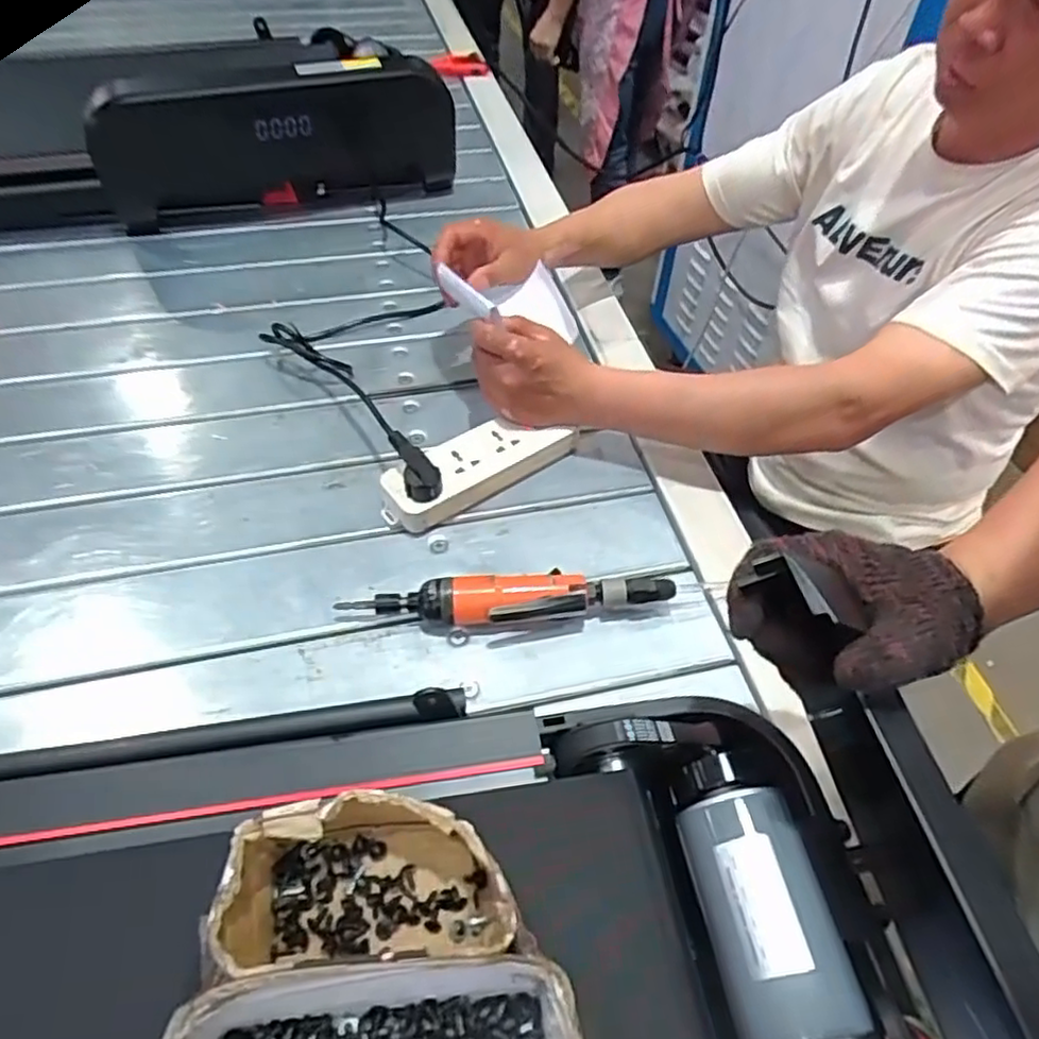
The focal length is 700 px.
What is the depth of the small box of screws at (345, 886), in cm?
37.5
